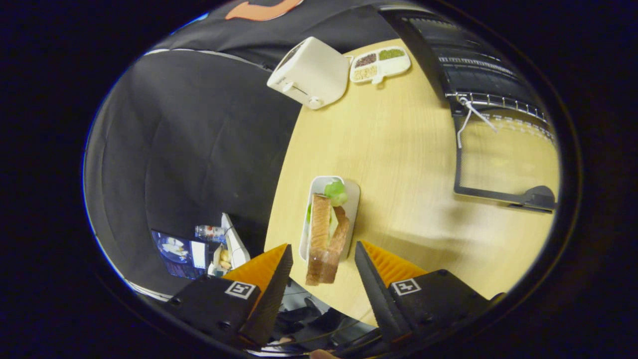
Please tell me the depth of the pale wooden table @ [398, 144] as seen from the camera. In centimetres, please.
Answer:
I'd say 21.8 centimetres.
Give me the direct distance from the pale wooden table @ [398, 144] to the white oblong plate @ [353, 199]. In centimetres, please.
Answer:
That's roughly 11.7 centimetres.
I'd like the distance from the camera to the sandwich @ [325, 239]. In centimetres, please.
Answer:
Close to 14.1 centimetres.
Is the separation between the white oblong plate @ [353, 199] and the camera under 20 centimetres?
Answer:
no
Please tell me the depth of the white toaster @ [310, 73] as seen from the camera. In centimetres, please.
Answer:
Depth: 22.1 centimetres.
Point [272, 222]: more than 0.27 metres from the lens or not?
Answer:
yes
